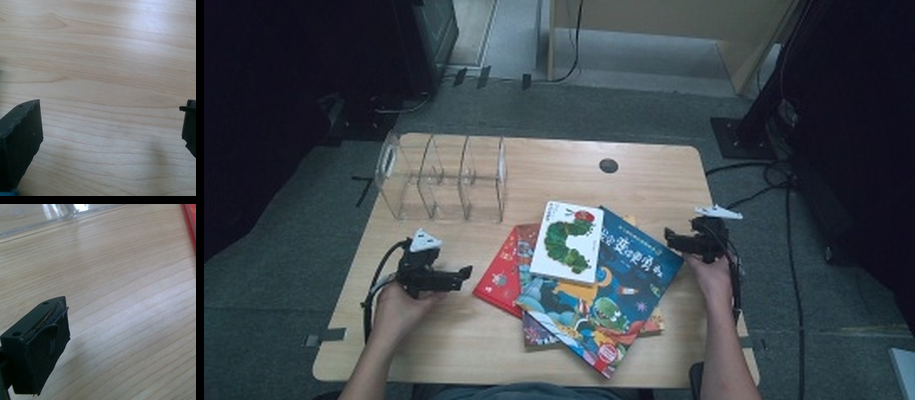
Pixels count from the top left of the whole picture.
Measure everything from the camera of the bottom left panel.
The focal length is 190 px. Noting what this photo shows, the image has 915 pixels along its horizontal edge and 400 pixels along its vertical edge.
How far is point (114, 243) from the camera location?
159 mm

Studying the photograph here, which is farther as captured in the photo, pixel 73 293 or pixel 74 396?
pixel 73 293

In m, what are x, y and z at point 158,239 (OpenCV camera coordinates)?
(0.054, -0.056, 0.160)

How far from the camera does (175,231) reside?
0.163 m

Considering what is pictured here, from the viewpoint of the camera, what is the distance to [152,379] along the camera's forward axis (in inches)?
4.43

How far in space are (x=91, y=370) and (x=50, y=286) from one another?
67 mm

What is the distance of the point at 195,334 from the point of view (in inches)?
4.82

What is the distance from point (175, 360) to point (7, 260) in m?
0.143

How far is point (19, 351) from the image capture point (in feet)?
0.215

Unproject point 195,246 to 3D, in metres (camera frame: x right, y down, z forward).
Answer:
(0.085, -0.049, 0.151)

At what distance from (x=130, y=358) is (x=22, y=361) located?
7.2cm

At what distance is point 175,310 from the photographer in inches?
5.15

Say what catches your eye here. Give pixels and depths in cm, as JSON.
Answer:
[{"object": "table", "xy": [126, 299], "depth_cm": 13.6}]

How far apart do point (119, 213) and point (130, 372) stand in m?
0.140

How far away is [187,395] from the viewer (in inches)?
4.21

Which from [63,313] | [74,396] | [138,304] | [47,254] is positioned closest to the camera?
[63,313]

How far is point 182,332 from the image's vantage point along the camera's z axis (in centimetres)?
12.4

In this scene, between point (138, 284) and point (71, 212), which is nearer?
point (138, 284)
